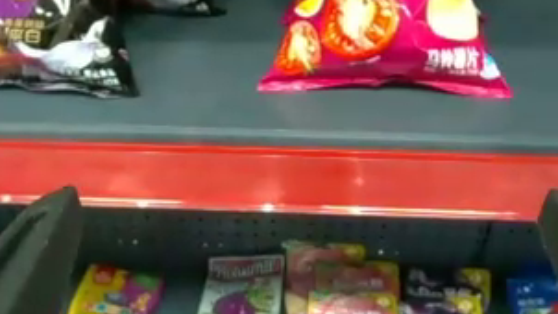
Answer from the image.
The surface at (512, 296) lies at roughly 77.5 cm from the camera.
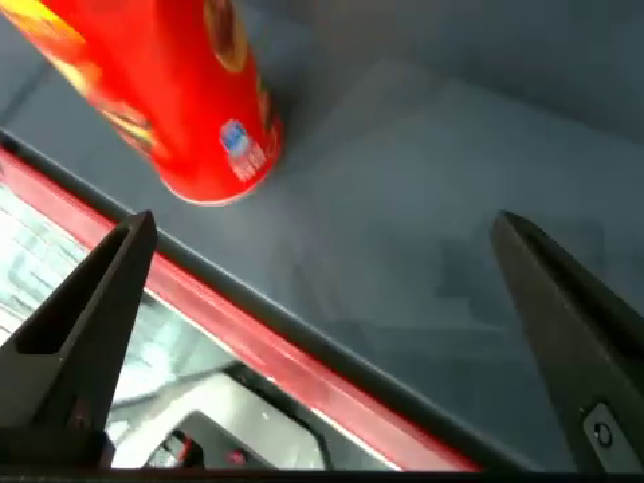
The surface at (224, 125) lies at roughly 17.0 cm from the camera.
